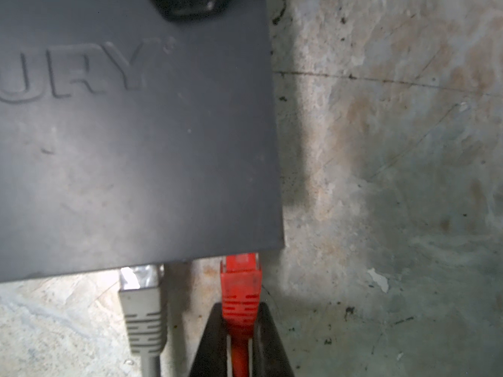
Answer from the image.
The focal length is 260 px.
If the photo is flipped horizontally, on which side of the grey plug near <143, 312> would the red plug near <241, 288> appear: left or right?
Left
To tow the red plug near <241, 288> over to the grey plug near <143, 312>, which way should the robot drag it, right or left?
Left
